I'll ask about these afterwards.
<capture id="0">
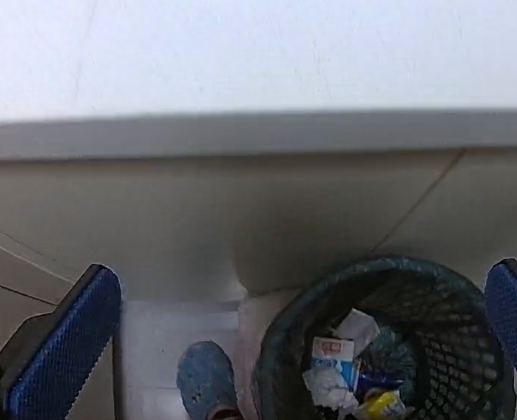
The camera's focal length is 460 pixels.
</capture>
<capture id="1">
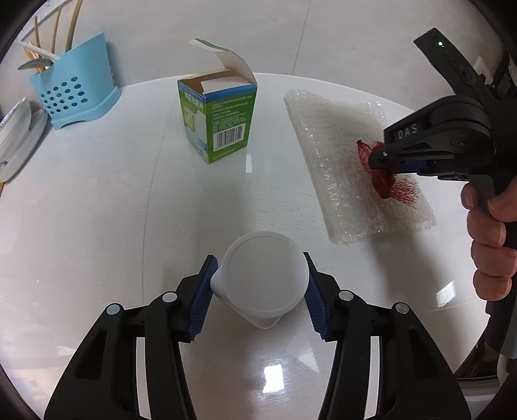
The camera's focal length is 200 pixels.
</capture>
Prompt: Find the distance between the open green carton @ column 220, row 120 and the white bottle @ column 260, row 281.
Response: About 127 mm apart.

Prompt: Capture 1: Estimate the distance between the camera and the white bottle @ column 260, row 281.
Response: That's 77 mm.

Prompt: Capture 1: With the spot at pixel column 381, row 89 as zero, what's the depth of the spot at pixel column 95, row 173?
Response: Close to -147 mm.

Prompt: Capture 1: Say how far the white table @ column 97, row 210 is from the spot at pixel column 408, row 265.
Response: 322 mm or so.

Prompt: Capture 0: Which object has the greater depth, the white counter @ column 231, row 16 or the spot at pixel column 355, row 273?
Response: It's the spot at pixel column 355, row 273.

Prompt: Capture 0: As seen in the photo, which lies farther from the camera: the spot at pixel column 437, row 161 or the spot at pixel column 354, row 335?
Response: The spot at pixel column 354, row 335 is the farther one.

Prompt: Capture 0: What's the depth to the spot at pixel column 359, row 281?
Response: The camera is 504 mm from the spot at pixel column 359, row 281.

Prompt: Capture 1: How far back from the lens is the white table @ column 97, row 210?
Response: About 150 mm from the camera.

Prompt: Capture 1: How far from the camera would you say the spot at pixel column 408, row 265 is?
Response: 160 mm.

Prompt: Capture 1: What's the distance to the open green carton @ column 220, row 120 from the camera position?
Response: 146 mm from the camera.

